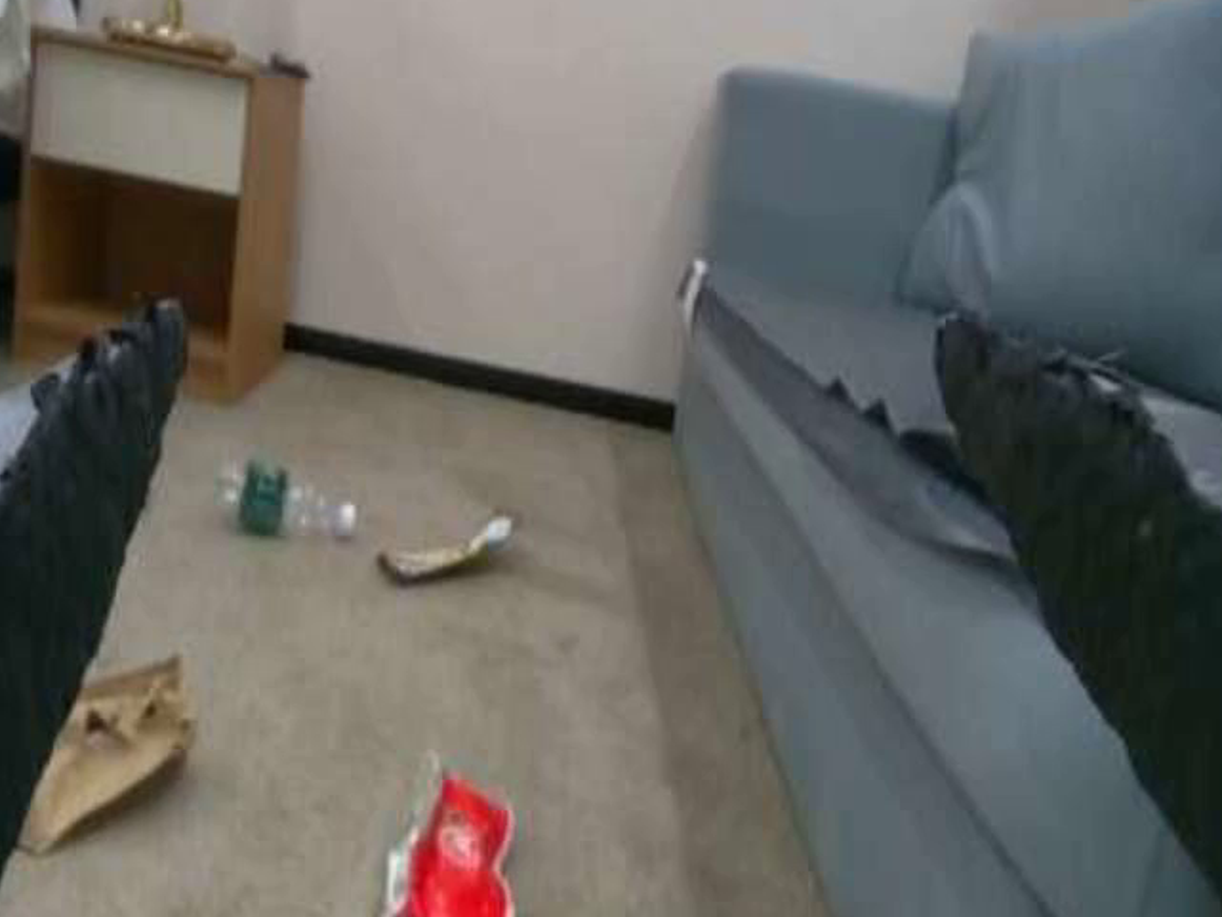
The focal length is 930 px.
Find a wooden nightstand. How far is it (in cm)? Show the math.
Pixel: (161, 153)
Edges: (19, 205), (293, 228)
Size in the image = √((293 − 19)² + (228 − 205)²) = 275 px
Physical size ≈ 48.8 cm
Distance from the camera = focal length × physical size / size in the image = 930 × 48.8 / 275 = 165.0 cm
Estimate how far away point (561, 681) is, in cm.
104.2
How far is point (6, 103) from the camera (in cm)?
157.5
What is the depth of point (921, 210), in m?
1.718
